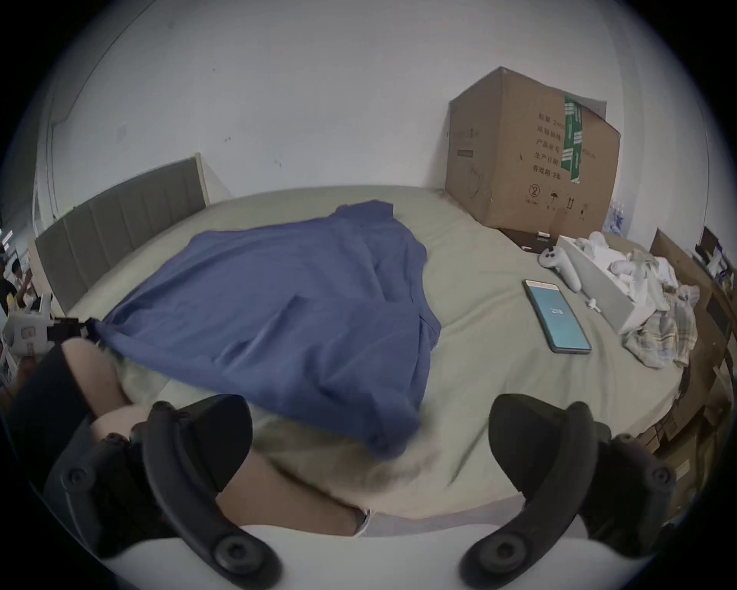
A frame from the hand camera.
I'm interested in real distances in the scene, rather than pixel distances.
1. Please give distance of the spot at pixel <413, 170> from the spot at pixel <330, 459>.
47.6 inches
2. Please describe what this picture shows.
A wide-angle gripper view shows a blue garment spread on a bed with a pale green cover, with a phone, a cardboard box and a white container of cloth items towards the right, and a person's bare limbs at the lower left.
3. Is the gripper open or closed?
The gripper is open, with its two dark jaws well apart.
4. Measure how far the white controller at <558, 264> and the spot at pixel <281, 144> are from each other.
51.7 inches
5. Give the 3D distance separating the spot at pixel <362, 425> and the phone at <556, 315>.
12.9 inches
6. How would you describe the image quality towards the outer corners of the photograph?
The corners are darkened to black by the wide-angle lens.
